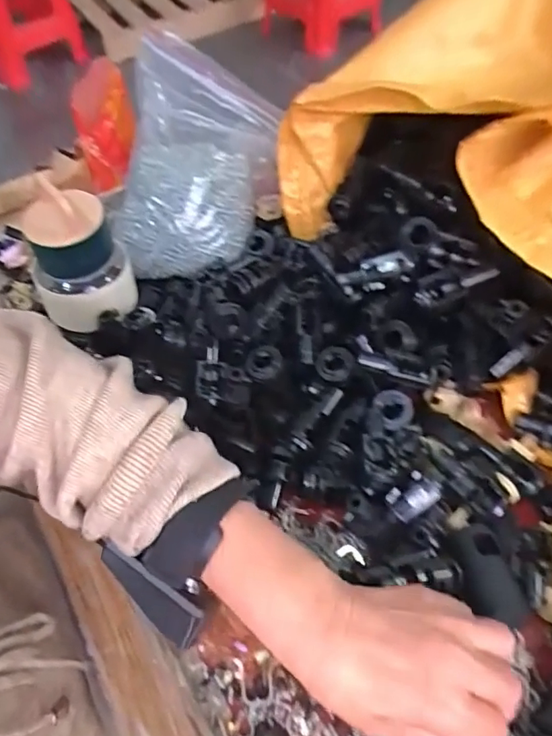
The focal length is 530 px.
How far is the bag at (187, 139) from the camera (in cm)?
47.0
